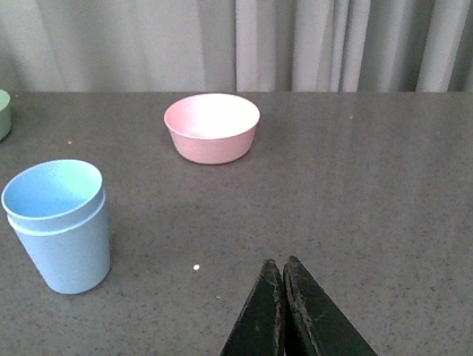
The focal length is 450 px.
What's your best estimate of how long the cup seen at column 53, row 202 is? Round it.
About 11 cm.
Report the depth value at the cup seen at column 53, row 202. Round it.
About 40 cm.
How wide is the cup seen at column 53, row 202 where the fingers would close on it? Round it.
About 7 cm.
